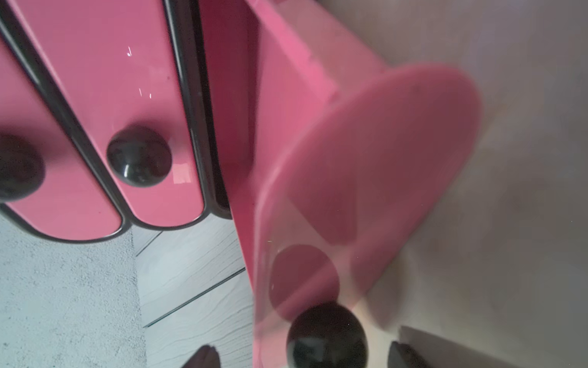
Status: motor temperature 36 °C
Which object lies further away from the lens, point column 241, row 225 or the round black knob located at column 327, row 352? point column 241, row 225
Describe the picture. A close-up shows a pink drawer unit with black trim and dark knobs, with one drawer pulled open and its knob between dark gripper tips.
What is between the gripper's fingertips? A black knob.
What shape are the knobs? The knobs are round, like balls.
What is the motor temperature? 36 °C
